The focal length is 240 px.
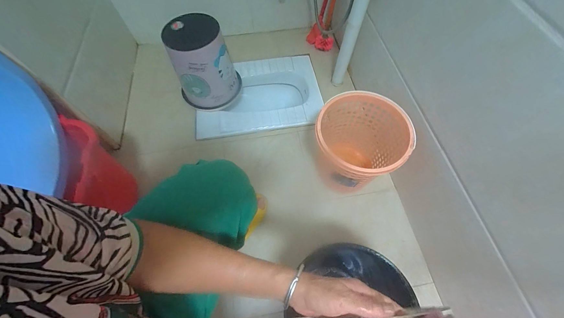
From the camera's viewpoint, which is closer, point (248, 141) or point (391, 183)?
point (391, 183)

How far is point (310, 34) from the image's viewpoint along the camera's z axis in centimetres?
121.1

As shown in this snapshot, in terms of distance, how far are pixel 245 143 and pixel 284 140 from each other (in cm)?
15.9

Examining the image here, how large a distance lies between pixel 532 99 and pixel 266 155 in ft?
2.45

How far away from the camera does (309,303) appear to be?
0.28m

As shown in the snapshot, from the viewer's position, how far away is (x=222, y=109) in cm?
104.8

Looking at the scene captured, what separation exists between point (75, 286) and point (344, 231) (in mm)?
718

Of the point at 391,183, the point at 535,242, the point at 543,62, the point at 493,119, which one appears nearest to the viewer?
the point at 543,62

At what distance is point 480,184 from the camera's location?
20.83 inches

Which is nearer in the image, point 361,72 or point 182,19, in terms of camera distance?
point 182,19

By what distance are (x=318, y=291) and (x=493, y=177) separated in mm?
468

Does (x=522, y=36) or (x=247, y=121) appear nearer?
(x=522, y=36)

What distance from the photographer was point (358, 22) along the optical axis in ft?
2.81

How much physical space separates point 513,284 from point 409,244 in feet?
0.93

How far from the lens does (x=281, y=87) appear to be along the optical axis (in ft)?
3.98

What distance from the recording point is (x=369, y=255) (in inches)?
19.80

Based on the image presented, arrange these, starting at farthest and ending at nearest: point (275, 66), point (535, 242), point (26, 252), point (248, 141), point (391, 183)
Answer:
point (275, 66) > point (248, 141) > point (391, 183) > point (535, 242) > point (26, 252)

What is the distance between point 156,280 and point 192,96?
2.780 ft

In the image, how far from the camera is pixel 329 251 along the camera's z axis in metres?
0.52

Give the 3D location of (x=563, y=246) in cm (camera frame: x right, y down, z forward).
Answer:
(45.4, 14.1, 38.5)

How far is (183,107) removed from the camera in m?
1.08

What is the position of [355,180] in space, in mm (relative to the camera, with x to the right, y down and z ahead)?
(215, 62, 693)

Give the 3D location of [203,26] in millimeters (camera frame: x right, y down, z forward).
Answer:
(-293, -494, 890)
